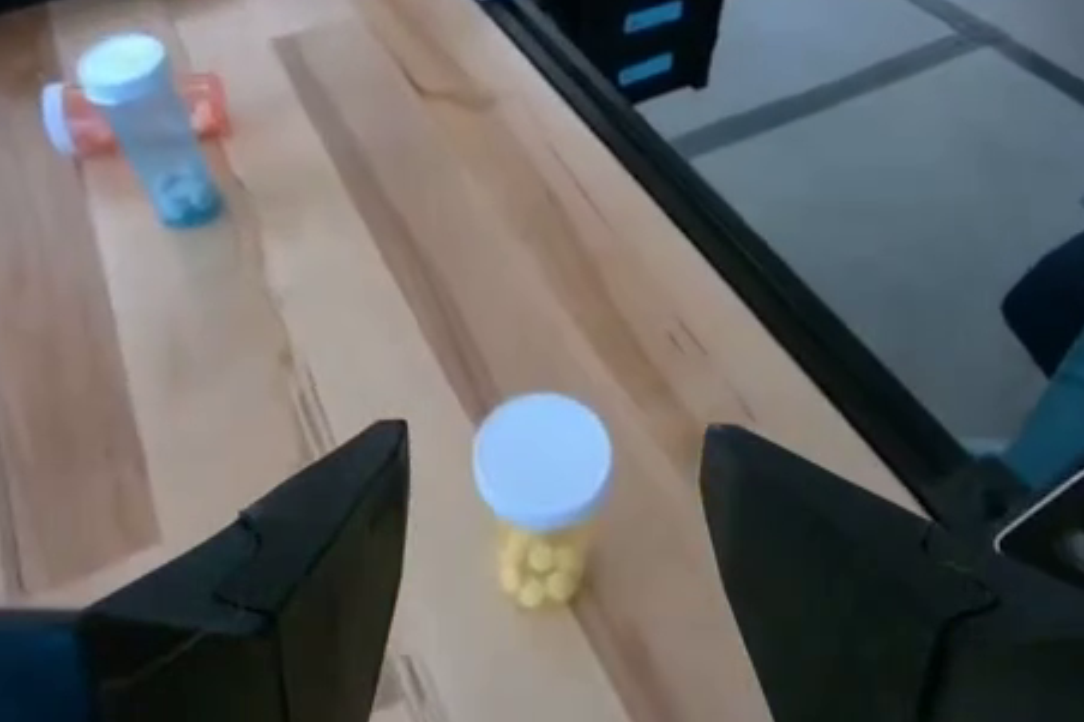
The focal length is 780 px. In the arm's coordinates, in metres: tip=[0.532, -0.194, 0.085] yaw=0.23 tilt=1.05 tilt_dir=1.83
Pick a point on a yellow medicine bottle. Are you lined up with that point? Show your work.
Yellow medicine bottle: at (543, 524)
Going straight down, the gripper lands at: (568, 667)
Offset right in the picture ≈ -0.005 m
Offset up in the picture ≈ 0.009 m
Picture right, in the arm's axes = (cos(yaw), sin(yaw)) = (cos(0.23), sin(0.23)) = (0.974, 0.228)
Picture up, in the arm's axes = (-sin(yaw), cos(yaw)) = (-0.228, 0.974)
Move = offset right · picture right + offset up · picture up = -0.005 · (0.974, 0.228) + 0.009 · (-0.228, 0.974) = (-0.007, 0.008) m
New position = tip + move = (0.532, -0.194) + (-0.007, 0.008) = (0.525, -0.186) m
Length of the move = √((-0.007)² + 0.008²) = 0.011 m
Lined up (within 0.02 m)? 0.011 < 0.02, so yes
